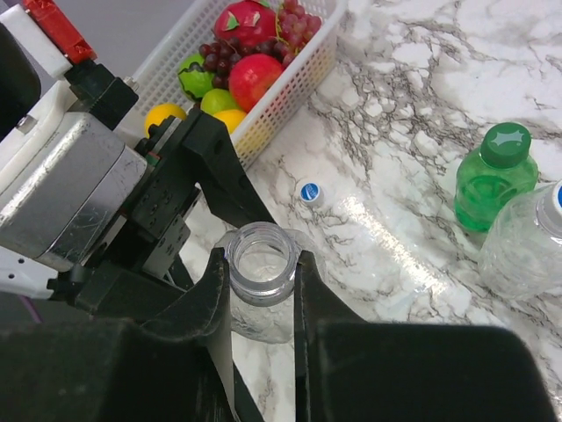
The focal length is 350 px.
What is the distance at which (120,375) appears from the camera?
1.85 inches

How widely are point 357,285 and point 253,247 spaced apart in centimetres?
30.1

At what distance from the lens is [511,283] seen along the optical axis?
279 millimetres

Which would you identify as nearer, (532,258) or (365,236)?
(532,258)

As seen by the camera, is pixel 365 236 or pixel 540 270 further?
pixel 365 236

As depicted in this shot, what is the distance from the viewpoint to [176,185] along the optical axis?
0.173 metres

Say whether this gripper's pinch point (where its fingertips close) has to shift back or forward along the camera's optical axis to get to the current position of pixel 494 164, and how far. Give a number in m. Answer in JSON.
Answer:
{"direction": "forward", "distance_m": 0.107}

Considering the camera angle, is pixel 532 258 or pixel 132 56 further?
pixel 132 56

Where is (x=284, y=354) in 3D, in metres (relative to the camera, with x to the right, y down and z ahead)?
(0.001, 0.173, 0.419)

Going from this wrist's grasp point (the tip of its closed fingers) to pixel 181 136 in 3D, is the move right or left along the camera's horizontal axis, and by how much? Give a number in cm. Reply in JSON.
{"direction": "left", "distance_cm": 4.1}

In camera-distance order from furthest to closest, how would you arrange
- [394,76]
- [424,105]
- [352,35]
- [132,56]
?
[132,56] > [352,35] > [394,76] > [424,105]

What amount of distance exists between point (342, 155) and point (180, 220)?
12.58 inches

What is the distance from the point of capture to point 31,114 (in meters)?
0.104

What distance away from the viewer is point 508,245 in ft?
0.760

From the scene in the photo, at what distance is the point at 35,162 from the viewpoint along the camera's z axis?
0.090 meters

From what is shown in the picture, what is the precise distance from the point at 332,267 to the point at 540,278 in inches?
9.06

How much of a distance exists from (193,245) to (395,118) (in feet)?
1.131

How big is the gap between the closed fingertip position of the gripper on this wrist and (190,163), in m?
0.065

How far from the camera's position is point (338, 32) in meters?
0.551

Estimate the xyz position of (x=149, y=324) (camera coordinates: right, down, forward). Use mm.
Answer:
(-29, 24, 73)

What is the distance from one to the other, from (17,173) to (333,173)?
40.9 cm

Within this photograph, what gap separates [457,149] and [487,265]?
0.564ft

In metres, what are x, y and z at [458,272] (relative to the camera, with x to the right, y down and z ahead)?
(0.190, 0.065, 0.372)

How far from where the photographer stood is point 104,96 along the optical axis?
0.331 ft

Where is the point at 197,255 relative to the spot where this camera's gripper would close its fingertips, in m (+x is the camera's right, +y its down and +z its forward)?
(-0.124, 0.044, 0.371)

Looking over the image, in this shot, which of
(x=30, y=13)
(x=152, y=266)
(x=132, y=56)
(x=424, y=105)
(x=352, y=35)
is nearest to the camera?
(x=30, y=13)

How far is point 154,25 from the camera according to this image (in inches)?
22.13
